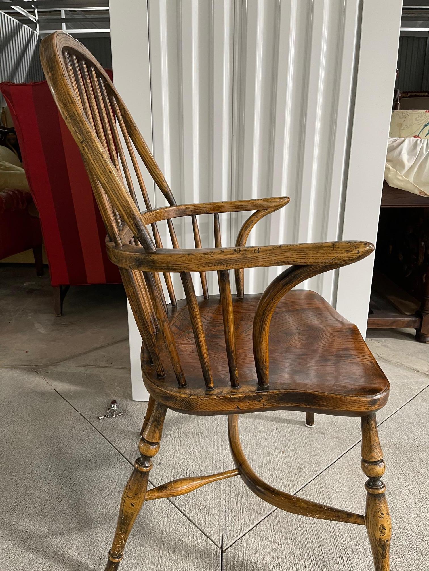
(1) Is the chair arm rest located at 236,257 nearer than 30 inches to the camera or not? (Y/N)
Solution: N
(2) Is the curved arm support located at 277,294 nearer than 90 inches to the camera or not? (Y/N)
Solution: Y
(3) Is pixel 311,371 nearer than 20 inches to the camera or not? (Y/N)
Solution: N
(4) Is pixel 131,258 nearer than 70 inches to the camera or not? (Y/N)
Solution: Y
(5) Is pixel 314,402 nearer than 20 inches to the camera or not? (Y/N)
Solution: N
